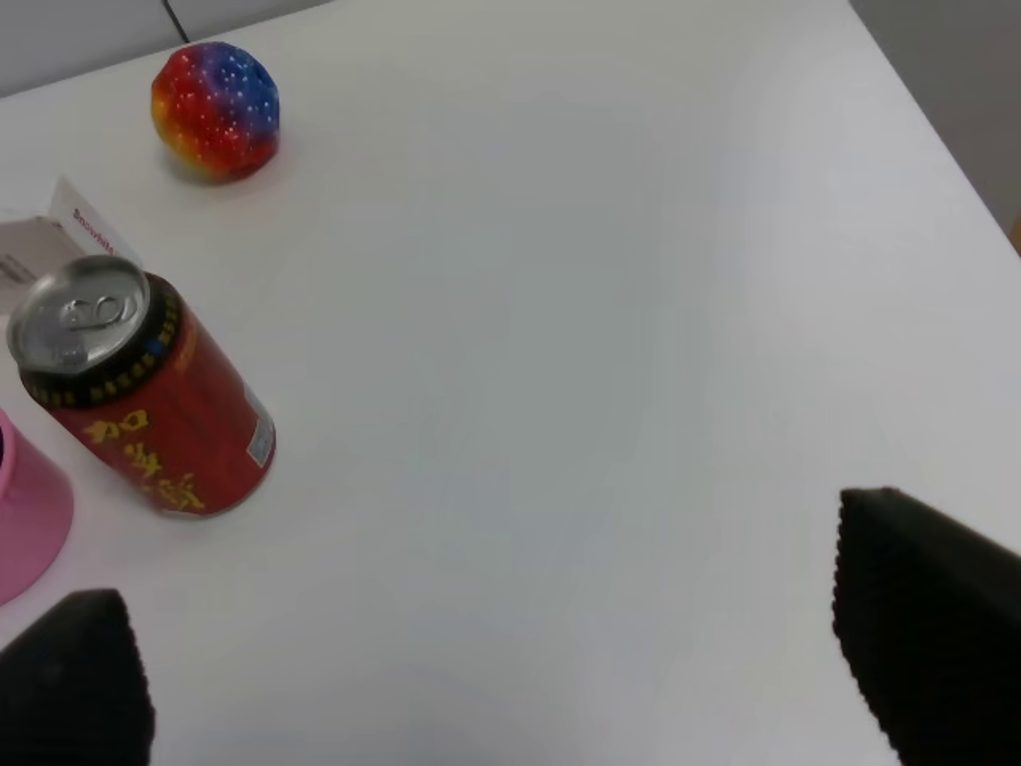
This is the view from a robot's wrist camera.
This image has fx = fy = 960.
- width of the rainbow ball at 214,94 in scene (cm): 6.4
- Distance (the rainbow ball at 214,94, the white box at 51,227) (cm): 11.6
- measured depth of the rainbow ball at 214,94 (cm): 49.7
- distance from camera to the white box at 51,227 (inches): 16.9
